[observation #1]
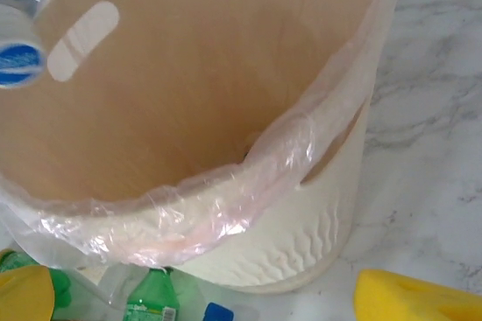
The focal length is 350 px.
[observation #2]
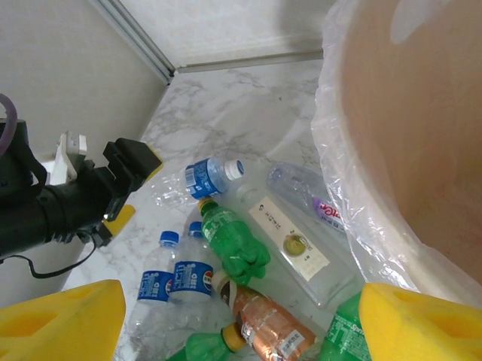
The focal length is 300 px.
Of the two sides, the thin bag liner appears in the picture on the right.
